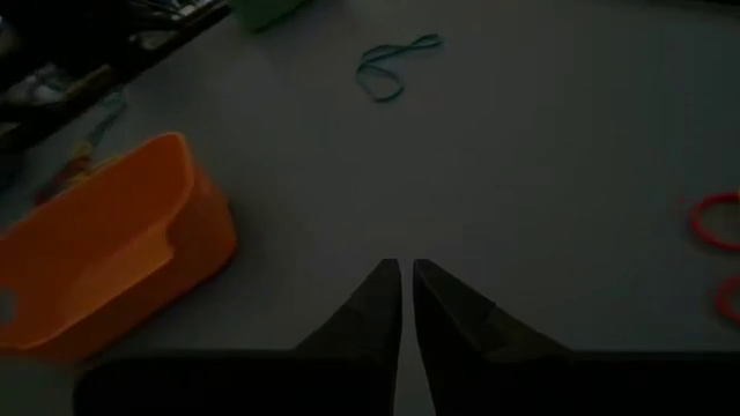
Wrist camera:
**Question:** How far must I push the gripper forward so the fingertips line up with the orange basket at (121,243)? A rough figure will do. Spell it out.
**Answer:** Seventeen centimetres.

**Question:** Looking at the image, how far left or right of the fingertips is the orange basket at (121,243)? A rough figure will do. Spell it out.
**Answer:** Left twenty-one centimetres.

